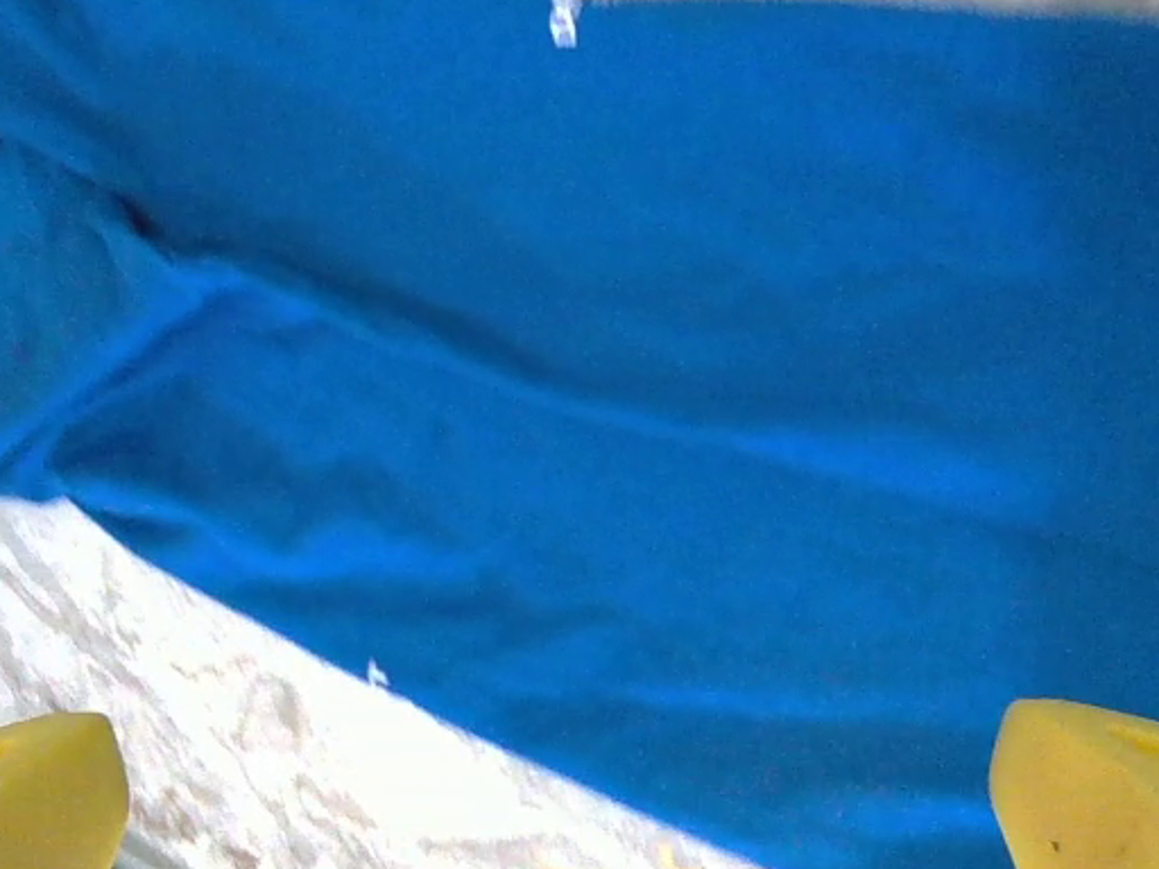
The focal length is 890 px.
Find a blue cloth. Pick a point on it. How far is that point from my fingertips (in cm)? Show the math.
Where the fingertips would meet: pixel (560, 749), depth ≈ 9.3 cm
Blue cloth: pixel (745, 392), depth ≈ 22.6 cm
Ahead = object depth − fingertip depth = 22.6 − 9.3 = 13.3 cm
Right of the fingertips ≈ 4.9 cm
Down from the fingertips ≈ -4.1 cm
Straight-line distance = √(ahead² + right² + down²) = √(13.3² + 4.9² + (-4.1)²) = 14.8 cm
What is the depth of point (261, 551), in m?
0.30
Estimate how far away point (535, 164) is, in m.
0.25
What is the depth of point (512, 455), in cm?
25.7
